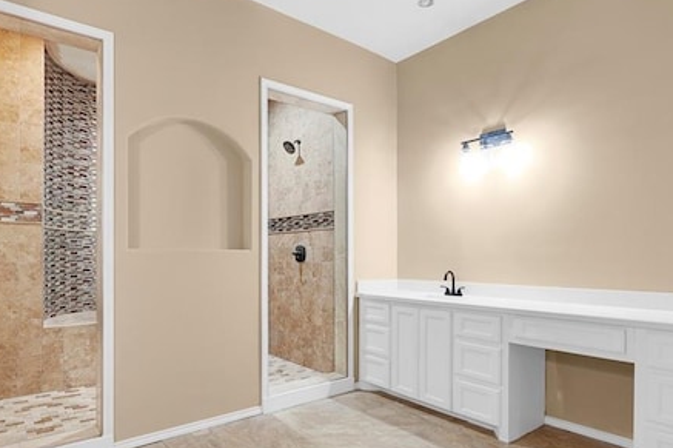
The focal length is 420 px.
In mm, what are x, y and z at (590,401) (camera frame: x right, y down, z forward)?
(1593, 1129, 2758)

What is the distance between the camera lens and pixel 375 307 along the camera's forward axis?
11.3 feet

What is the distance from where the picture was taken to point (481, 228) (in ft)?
11.1

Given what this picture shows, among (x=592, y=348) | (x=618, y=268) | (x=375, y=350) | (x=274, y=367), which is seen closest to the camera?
(x=592, y=348)

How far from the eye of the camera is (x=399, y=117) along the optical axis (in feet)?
13.4

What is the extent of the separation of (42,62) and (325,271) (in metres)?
3.00

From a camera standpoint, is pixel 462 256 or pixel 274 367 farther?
pixel 274 367

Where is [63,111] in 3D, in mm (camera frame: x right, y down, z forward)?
(-2571, -1052, 3854)

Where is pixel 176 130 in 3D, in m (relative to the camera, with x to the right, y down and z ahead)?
(-1.07, -0.62, 2.78)

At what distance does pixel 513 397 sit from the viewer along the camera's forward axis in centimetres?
265

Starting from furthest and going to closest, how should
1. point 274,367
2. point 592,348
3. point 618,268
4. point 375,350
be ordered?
1. point 274,367
2. point 375,350
3. point 618,268
4. point 592,348

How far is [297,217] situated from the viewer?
4412 millimetres

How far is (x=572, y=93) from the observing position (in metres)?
2.99

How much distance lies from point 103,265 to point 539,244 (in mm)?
2822

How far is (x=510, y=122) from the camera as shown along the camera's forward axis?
3274mm

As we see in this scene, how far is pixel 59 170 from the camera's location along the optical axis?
373cm

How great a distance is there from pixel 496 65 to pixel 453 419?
8.53 feet

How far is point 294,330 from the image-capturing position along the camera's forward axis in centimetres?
433

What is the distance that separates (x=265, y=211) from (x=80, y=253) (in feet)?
7.00

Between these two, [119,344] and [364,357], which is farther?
[364,357]

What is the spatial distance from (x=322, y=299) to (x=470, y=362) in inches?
62.5

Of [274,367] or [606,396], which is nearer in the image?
[606,396]

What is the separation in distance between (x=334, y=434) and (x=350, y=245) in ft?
4.98
